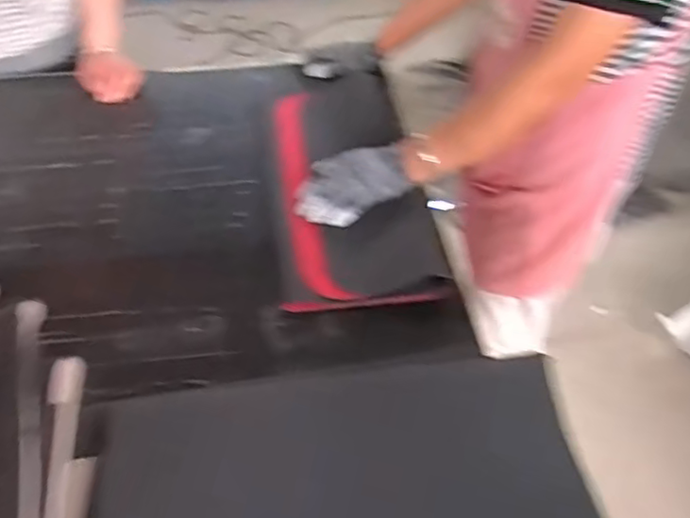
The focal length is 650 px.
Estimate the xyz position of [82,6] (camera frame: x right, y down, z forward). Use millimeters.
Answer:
(-499, -482, 1194)

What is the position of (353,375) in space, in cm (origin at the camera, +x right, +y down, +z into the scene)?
(0.9, 13.0, 72.9)

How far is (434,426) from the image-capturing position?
0.682 m

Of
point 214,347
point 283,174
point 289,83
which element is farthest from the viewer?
point 289,83

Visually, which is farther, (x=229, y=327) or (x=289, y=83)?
(x=289, y=83)

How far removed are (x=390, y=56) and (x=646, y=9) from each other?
0.507m

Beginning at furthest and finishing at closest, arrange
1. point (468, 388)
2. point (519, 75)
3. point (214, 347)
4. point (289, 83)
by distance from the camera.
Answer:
point (289, 83) → point (519, 75) → point (214, 347) → point (468, 388)

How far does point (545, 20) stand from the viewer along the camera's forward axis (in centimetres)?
86.6

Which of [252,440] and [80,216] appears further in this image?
[80,216]

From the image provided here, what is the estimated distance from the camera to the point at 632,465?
163.5 cm

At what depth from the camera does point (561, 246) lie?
45.10 inches

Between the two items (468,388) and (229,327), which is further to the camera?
(229,327)

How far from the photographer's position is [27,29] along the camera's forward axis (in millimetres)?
1177

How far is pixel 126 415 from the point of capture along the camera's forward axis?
0.695 m

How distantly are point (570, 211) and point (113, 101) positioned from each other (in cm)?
81.9

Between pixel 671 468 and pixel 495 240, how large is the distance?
2.642 feet

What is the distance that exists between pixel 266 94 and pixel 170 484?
72.1 centimetres

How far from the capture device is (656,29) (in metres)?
0.884

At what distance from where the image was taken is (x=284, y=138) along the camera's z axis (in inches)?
41.33

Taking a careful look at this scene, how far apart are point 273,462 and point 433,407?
185 mm

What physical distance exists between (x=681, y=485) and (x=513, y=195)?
874mm

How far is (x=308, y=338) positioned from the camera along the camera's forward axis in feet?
2.501

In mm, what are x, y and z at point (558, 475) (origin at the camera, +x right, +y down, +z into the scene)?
(192, 195, 601)
